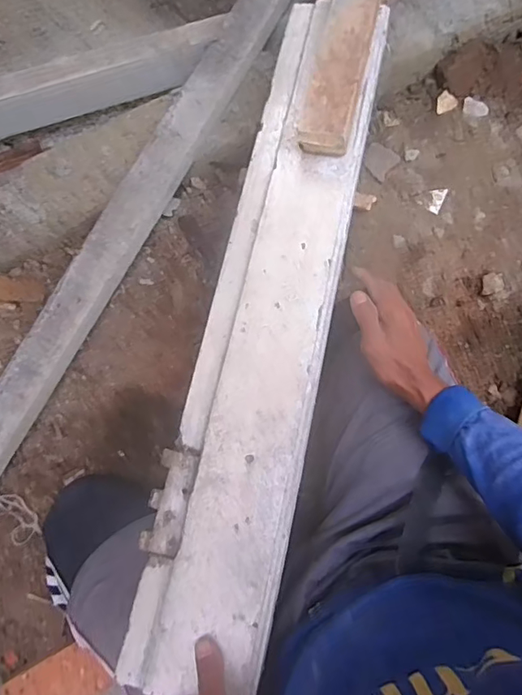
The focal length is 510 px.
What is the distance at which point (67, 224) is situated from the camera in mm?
732

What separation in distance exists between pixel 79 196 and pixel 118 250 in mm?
123

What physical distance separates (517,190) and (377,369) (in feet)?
1.505

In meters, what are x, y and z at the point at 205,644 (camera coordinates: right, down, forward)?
(-0.050, 0.271, 0.477)

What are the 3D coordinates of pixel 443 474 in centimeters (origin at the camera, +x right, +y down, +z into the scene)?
(20.6, 14.3, 57.9)

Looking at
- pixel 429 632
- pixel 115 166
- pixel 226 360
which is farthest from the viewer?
pixel 115 166

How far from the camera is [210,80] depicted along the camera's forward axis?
0.717 m

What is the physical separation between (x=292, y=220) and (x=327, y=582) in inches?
16.16

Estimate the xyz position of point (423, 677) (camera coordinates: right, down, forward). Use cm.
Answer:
(11.6, 23.5, 36.9)

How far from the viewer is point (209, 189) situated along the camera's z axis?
0.767 meters

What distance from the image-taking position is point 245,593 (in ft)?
1.614

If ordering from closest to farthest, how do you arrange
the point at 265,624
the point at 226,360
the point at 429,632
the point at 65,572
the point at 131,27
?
1. the point at 429,632
2. the point at 265,624
3. the point at 226,360
4. the point at 65,572
5. the point at 131,27

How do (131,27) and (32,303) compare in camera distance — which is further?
(131,27)

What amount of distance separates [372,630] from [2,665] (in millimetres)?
556

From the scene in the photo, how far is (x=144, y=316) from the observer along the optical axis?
0.750 metres

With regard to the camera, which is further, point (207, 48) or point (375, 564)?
point (207, 48)

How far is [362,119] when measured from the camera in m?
0.628

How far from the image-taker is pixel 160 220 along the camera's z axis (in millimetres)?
750

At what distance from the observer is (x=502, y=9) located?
760 mm

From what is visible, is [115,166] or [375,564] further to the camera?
[115,166]

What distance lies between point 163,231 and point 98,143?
0.161 meters

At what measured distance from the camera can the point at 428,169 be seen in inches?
32.11

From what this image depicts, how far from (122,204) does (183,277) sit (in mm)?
129
